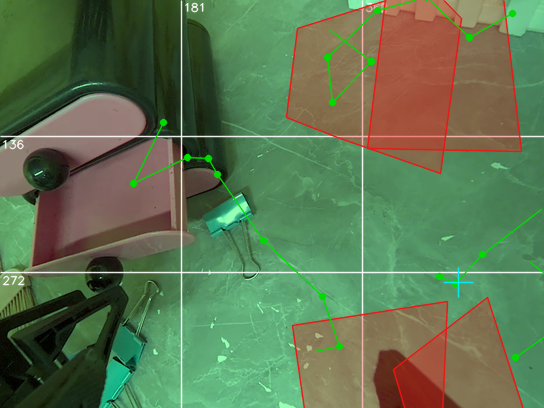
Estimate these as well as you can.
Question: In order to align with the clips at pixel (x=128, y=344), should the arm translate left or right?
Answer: left

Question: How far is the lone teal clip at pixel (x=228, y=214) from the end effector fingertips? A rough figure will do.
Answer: 22 centimetres

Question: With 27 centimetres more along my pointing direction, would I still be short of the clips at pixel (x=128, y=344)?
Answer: no

